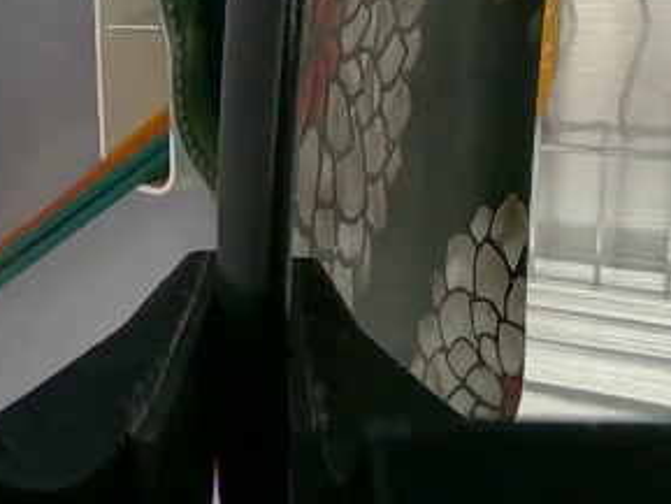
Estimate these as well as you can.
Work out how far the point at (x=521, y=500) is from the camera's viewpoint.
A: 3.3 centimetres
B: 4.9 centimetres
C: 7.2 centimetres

A

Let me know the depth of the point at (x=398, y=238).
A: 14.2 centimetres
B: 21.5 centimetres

B

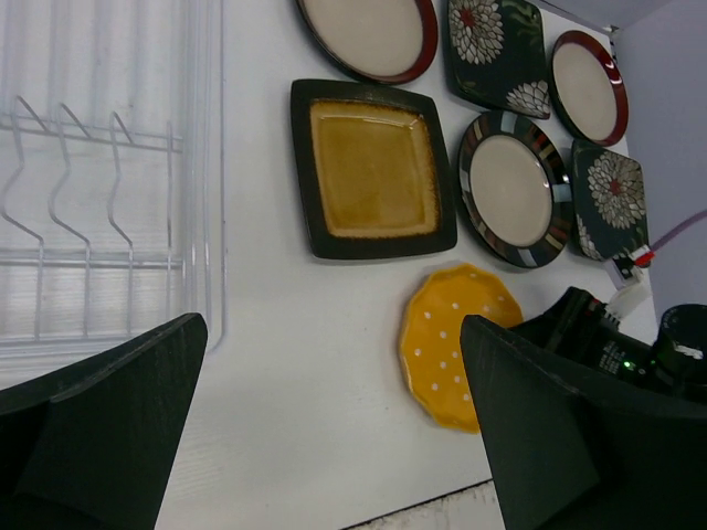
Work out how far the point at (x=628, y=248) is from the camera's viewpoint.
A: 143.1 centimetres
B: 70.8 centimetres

B

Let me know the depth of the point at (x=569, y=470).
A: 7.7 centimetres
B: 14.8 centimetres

A

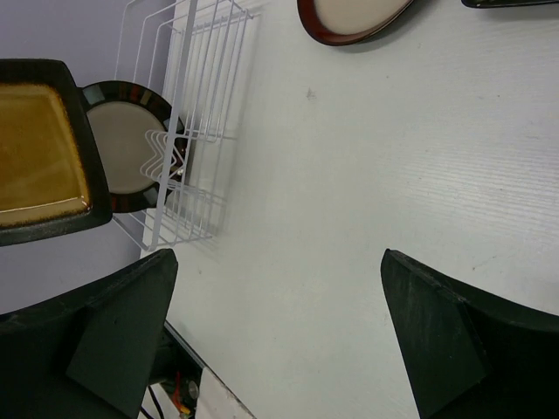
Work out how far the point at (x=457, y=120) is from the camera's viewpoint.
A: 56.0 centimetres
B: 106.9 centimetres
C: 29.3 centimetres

C

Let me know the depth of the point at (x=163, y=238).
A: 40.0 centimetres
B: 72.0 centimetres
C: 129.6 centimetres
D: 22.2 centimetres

B

